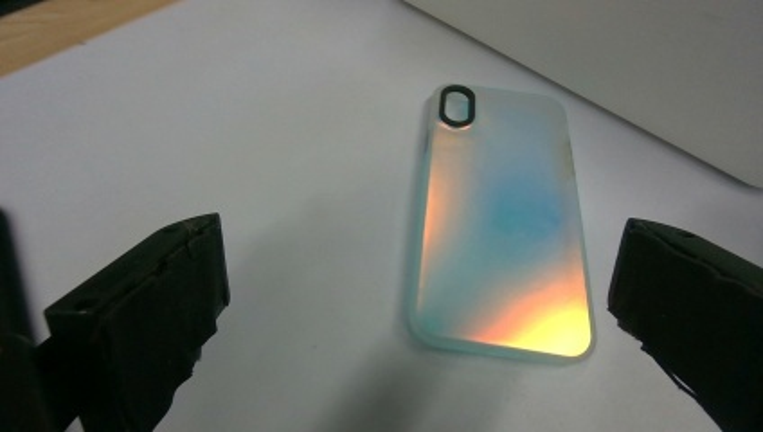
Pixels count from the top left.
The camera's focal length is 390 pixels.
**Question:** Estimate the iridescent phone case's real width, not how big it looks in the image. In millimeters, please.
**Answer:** 82 millimeters

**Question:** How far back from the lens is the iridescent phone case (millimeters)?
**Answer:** 185 millimeters

